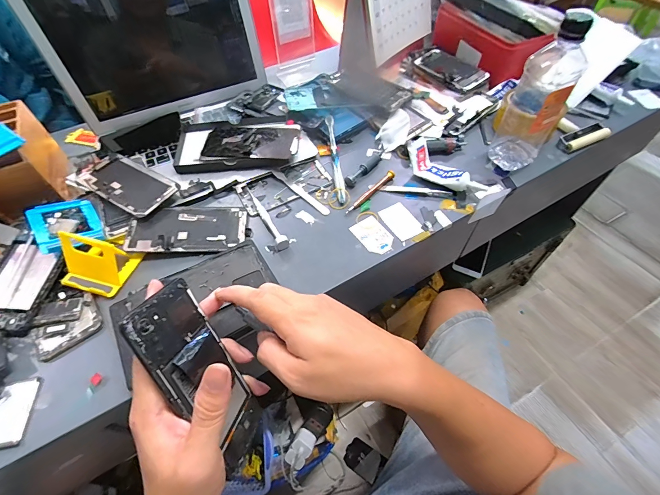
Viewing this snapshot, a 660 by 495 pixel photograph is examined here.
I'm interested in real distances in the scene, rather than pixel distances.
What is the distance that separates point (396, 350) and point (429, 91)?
20.43 inches

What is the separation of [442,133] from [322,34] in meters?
1.230

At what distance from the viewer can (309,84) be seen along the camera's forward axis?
0.630m

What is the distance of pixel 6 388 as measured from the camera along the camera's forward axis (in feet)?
1.087

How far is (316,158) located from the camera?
1.734ft

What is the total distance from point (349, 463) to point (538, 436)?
681 mm

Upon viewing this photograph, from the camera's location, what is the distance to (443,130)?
534mm

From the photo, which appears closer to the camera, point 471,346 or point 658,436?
point 471,346

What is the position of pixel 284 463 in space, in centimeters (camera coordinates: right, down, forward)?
(-9.7, 46.1, 68.7)

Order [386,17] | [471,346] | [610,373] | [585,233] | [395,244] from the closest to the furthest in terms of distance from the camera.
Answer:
[395,244] → [471,346] → [386,17] → [610,373] → [585,233]

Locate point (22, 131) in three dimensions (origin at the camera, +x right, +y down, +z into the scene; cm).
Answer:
(-41.5, -15.7, 43.4)

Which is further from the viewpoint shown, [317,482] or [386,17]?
[317,482]

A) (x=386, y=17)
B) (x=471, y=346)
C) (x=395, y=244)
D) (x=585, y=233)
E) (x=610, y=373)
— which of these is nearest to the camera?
(x=395, y=244)

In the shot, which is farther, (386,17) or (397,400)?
(386,17)

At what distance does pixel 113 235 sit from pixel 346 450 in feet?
2.664

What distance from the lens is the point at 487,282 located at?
951mm

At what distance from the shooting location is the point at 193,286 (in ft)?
1.244

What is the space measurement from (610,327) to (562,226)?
433 millimetres

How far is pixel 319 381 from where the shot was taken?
0.811 ft

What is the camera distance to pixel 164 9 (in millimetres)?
1101

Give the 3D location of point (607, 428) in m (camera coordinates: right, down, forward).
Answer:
(0.773, 0.505, 0.894)

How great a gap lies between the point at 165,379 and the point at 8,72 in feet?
2.790

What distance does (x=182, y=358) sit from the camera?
24.6 centimetres
